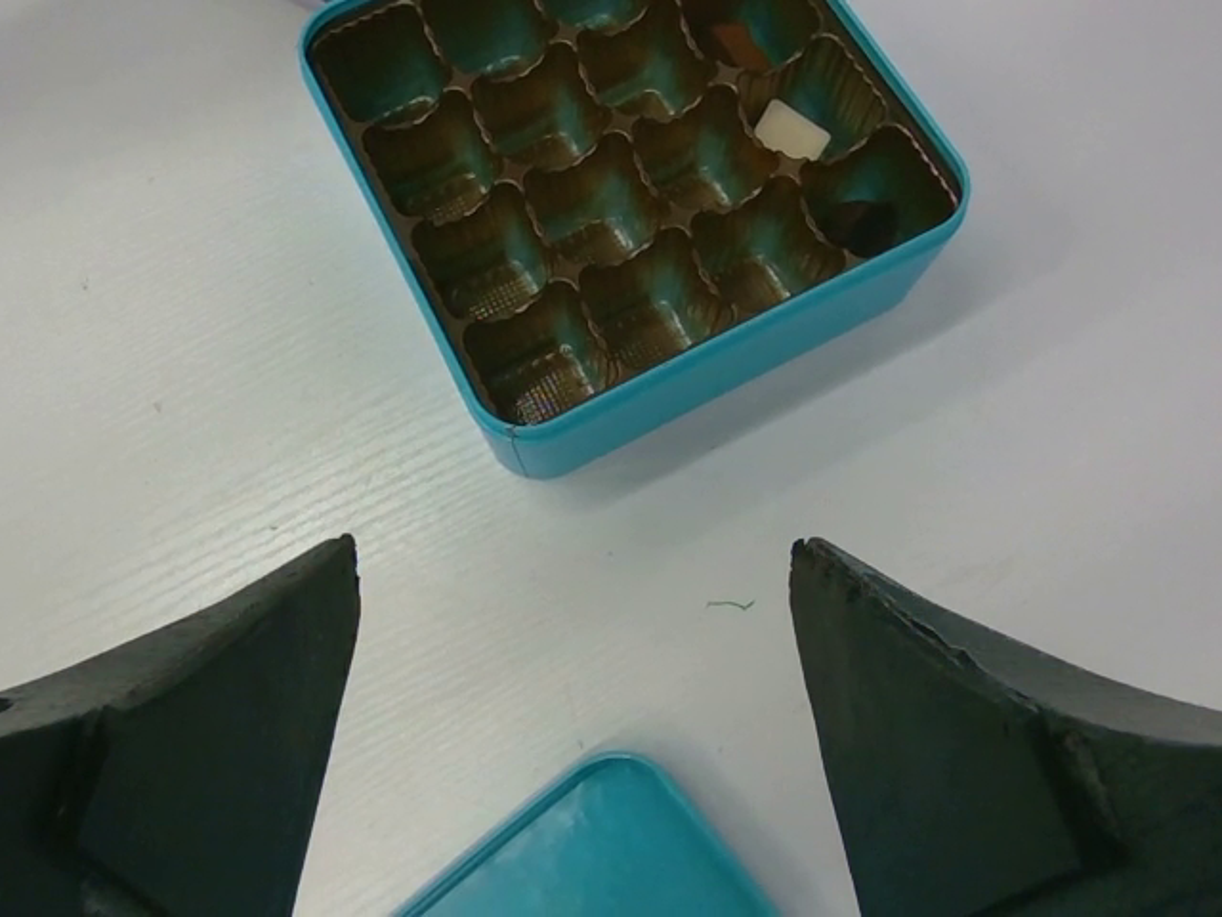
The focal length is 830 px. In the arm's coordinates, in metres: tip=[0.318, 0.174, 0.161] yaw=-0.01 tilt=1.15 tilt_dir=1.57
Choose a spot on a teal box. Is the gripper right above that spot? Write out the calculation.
Teal box: pixel (636, 256)
Where the gripper would land: (582, 619)
Gap right in the image ≈ 0.021 m
Gap up in the image ≈ 0.122 m
Image right, in the arm's axes = (cos(yaw), sin(yaw)) = (cos(-0.01), sin(-0.01)) = (1.000, -0.010)
Image up, in the arm's axes = (-sin(yaw), cos(yaw)) = (0.010, 1.000)
Move = gap right · image right + gap up · image up = 0.021 · (1.000, -0.010) + 0.122 · (0.010, 1.000) = (0.022, 0.122) m
Goal = tip + move = (0.318, 0.174) + (0.022, 0.122) = (0.340, 0.296) m
Length of the move = √(0.022² + 0.122²) = 0.124 m
Lined up (within 0.02 m)? 0.124 ≥ 0.02, so no
